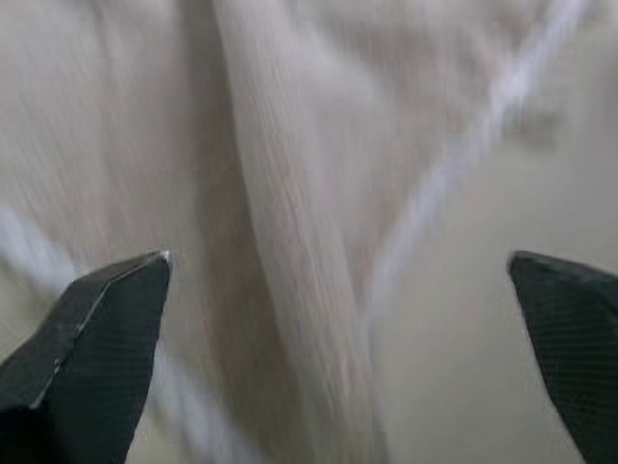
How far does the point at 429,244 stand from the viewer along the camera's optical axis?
5.54 inches

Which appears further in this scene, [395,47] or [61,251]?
[395,47]

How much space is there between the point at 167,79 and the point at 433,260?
103 mm

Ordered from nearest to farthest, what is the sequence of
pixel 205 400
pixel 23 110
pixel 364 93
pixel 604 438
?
pixel 604 438 < pixel 205 400 < pixel 23 110 < pixel 364 93

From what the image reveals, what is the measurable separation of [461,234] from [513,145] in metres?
0.058

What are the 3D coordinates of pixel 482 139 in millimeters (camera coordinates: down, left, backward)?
(-36, -66, -178)

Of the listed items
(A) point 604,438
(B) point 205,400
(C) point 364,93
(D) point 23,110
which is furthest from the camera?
(C) point 364,93

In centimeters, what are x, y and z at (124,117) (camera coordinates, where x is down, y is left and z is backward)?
(-3.5, 5.6, -13.7)

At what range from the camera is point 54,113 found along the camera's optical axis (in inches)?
5.17

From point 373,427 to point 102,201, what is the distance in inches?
3.46

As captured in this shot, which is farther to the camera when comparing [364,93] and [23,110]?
[364,93]

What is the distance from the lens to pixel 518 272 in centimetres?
9.7

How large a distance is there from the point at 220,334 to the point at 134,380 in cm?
3.3

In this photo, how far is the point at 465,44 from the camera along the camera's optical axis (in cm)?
20.9

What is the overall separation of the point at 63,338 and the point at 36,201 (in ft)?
0.235

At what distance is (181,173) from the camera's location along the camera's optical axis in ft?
0.432

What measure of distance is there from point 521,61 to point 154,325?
8.06 inches

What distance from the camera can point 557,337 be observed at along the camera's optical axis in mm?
83

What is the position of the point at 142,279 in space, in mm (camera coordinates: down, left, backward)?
(9, 31, -85)

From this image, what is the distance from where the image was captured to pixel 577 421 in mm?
78

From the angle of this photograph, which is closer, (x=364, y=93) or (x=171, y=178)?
(x=171, y=178)

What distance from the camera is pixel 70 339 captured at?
61 millimetres

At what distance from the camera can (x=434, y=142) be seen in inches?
6.66
